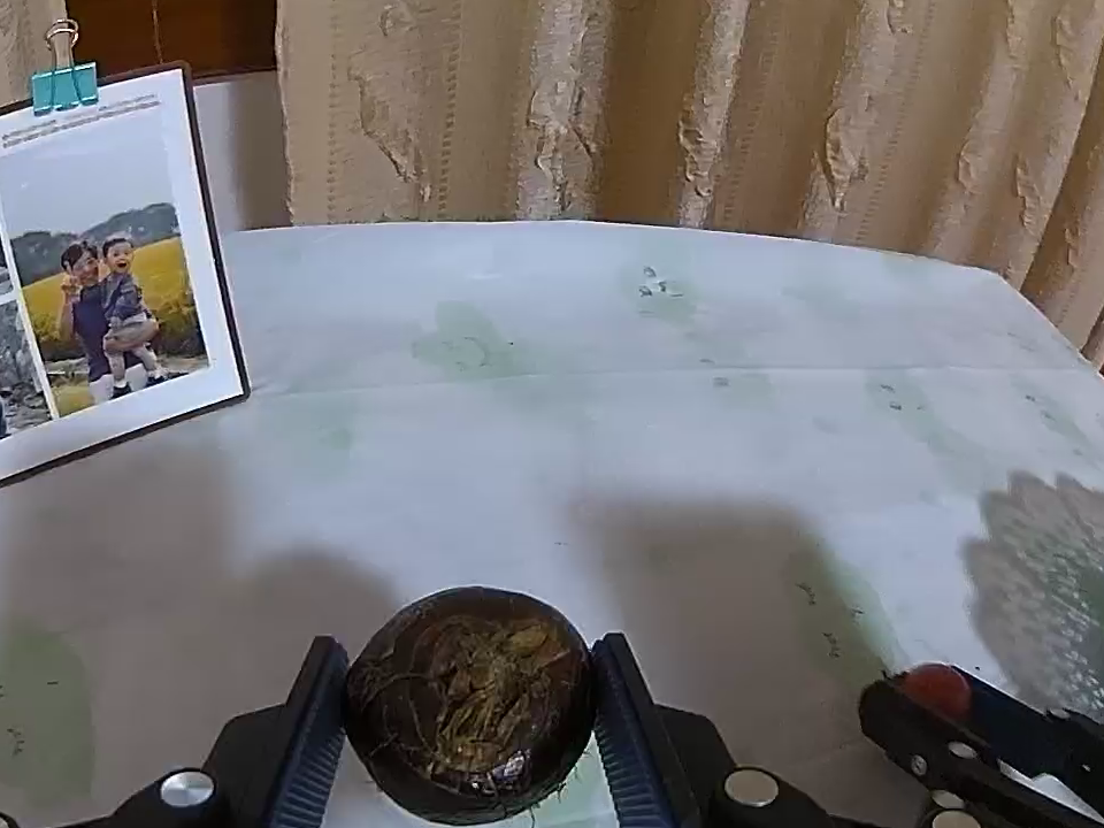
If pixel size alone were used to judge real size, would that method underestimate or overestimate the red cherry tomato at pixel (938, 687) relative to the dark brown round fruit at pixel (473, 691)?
underestimate
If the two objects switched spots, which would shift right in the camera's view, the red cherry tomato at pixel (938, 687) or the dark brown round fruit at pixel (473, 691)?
the dark brown round fruit
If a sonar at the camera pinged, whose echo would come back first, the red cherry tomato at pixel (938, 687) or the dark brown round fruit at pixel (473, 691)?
the dark brown round fruit
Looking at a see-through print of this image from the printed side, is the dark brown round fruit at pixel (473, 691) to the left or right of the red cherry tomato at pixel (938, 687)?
left
